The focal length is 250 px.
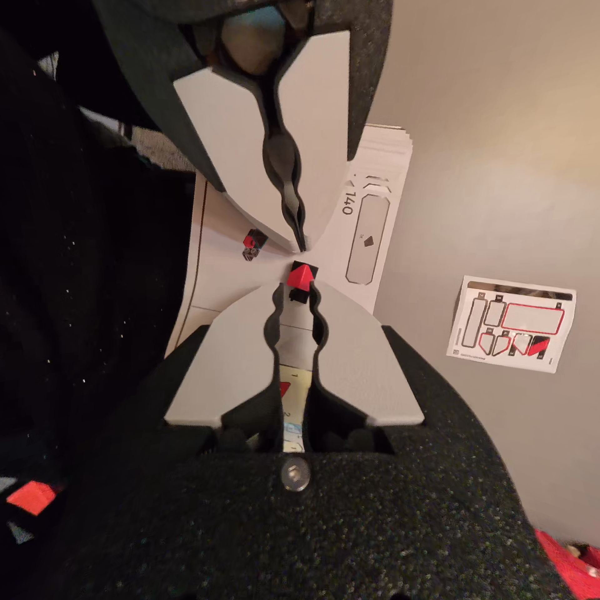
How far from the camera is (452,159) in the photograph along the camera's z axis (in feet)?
0.490

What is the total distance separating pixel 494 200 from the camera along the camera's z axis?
14.9 centimetres

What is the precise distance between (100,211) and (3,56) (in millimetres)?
93

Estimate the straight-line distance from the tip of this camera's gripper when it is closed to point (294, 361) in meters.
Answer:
0.054

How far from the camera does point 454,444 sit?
5.9cm

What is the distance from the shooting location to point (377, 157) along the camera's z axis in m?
0.153

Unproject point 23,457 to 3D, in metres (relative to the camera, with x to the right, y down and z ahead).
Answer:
(-0.240, 0.137, 0.219)

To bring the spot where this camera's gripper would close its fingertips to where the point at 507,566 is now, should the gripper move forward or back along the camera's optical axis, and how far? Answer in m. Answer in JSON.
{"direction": "back", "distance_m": 0.105}

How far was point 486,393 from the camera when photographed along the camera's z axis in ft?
0.540

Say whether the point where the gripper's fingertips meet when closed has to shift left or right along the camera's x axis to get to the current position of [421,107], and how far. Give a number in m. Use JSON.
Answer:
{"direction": "right", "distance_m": 0.072}

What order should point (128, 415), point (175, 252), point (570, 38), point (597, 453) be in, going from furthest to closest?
point (175, 252) > point (597, 453) > point (570, 38) > point (128, 415)

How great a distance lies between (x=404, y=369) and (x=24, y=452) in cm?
32.0

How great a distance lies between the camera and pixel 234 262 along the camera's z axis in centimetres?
16.8

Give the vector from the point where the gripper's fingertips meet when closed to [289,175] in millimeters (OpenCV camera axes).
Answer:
(-5, -69, 13)

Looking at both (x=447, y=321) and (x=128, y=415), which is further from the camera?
(x=447, y=321)

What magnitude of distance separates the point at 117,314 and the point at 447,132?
0.912ft

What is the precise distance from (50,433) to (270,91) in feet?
0.995

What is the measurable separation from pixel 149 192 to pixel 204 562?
277mm

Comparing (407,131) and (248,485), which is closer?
(248,485)

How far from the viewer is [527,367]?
160 mm

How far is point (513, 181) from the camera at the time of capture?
0.147 meters

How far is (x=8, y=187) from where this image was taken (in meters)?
0.161

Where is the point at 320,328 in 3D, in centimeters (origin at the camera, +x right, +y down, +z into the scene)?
(0.8, 1.1, 10.1)

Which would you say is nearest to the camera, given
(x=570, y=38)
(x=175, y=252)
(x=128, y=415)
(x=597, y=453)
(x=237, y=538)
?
(x=237, y=538)

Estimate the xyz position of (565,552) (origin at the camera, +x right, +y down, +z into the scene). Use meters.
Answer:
(0.163, 0.155, 0.155)

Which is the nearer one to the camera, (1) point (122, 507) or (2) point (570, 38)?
(1) point (122, 507)

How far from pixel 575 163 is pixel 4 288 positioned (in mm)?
360
